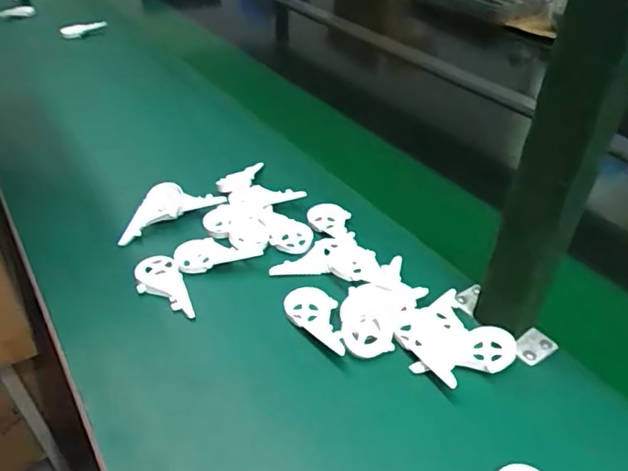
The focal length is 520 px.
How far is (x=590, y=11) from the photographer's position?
1.091ft

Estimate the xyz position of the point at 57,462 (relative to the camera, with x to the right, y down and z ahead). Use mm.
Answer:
(-514, 455, 1044)

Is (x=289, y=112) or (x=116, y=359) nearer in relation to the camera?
(x=116, y=359)

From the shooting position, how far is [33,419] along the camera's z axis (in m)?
0.956

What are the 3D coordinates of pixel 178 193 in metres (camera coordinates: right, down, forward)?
(-0.161, -0.050, 0.621)

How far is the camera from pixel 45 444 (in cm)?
102.9

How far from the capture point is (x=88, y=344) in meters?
0.482

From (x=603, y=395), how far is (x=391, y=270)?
21.9 centimetres

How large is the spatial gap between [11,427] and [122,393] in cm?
67.1

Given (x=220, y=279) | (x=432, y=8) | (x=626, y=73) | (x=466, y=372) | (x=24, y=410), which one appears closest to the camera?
(x=626, y=73)

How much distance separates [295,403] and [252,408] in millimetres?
38

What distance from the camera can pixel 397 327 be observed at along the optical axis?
0.491 meters

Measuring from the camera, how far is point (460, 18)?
1357 millimetres

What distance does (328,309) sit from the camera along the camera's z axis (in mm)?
518

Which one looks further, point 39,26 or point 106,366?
point 39,26

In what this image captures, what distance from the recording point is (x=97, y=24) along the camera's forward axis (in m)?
1.084

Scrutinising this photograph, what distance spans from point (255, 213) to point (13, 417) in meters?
0.678

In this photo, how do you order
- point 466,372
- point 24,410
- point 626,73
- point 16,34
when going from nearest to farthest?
1. point 626,73
2. point 466,372
3. point 24,410
4. point 16,34

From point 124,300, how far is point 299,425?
8.67 inches

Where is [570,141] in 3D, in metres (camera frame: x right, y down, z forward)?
(0.181, -0.067, 0.369)

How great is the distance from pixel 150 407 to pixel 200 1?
166.2 centimetres

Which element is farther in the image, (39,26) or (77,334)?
(39,26)

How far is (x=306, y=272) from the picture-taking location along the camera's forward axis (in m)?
0.560
